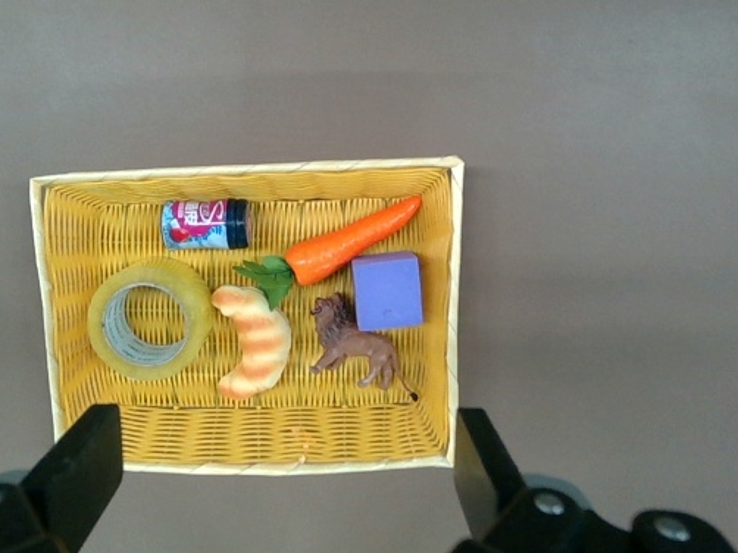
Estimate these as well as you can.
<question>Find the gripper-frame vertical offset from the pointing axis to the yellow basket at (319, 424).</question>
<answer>down 198 millimetres</answer>
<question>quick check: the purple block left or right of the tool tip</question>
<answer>right</answer>
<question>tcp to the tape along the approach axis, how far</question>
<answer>374 millimetres</answer>
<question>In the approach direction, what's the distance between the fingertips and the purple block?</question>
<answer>349 millimetres</answer>
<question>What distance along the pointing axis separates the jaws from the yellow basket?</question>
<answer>388 millimetres</answer>
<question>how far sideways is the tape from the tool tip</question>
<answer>left 170 millimetres</answer>
